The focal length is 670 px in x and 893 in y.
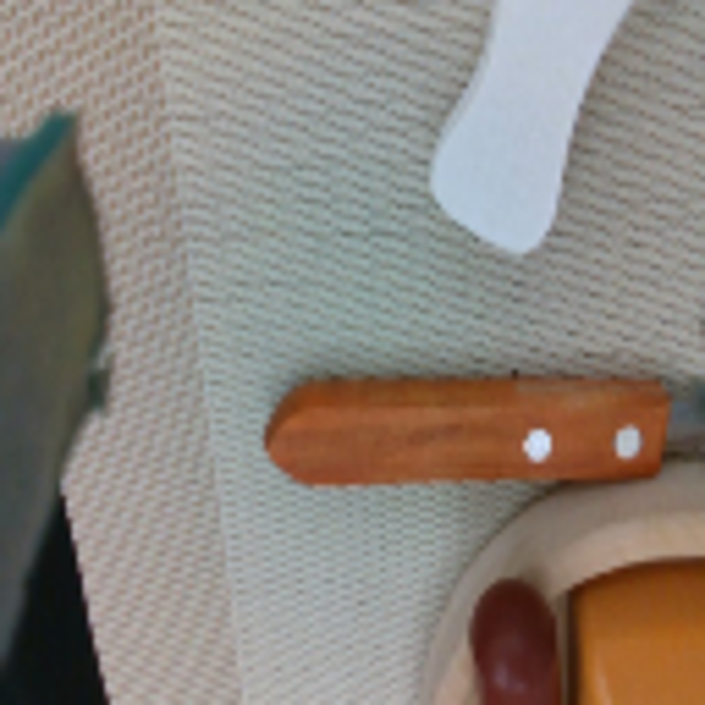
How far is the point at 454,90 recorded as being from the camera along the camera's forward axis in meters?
0.168

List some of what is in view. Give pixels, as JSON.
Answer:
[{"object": "orange-yellow block", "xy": [652, 652]}, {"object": "orange-brown riveted cutlery handle", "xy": [470, 437]}, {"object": "pale dish", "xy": [454, 630]}, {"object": "dark reddish-brown sausage stick", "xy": [514, 641]}]
